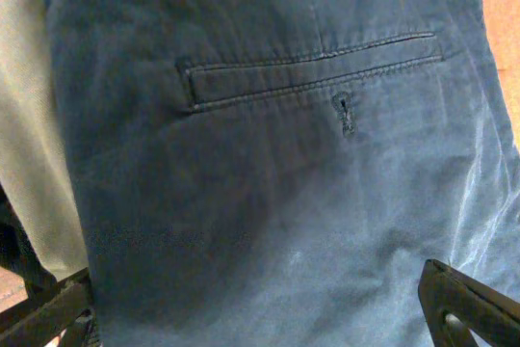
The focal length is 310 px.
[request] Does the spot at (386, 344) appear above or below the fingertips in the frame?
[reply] In the frame, the spot at (386, 344) is below the fingertips.
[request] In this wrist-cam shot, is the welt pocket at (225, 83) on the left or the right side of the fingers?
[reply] Left, I think.
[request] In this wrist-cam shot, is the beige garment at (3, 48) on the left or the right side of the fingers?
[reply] Left, I think.
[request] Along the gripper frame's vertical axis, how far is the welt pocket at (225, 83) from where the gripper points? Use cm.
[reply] The up/down move of the end effector in its own frame that lines it up with the welt pocket at (225, 83) is 5.3 cm up.
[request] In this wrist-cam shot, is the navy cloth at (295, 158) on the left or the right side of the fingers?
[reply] Right, I think.
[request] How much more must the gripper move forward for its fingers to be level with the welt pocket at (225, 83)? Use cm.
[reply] The welt pocket at (225, 83): 4.8 cm.
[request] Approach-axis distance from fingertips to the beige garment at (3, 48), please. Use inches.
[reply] Roughly 1.0 in ahead of the tips.
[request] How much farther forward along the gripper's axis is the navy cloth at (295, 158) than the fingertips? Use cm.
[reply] About 5.0 cm, forward only.
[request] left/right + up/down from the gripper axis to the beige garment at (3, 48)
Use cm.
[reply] It's 7.7 cm to the left and 6.6 cm up in the gripper's frame.
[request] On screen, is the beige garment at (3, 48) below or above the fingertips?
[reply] In the photo, the beige garment at (3, 48) is above the fingertips.
